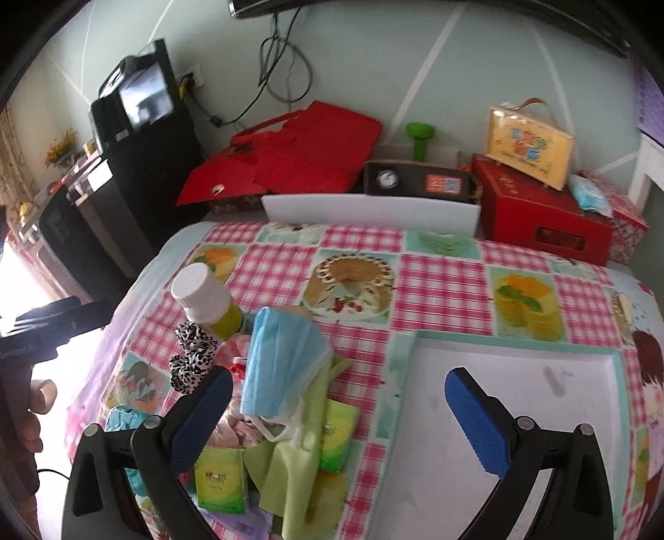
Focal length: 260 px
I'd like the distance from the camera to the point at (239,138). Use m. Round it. 0.46 metres
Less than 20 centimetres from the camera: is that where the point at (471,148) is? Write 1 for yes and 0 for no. 0
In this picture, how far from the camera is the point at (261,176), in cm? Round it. 45 centimetres
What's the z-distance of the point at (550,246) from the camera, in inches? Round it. 14 inches
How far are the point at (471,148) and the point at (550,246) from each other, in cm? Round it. 33 centimetres
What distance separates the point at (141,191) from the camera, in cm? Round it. 49 centimetres
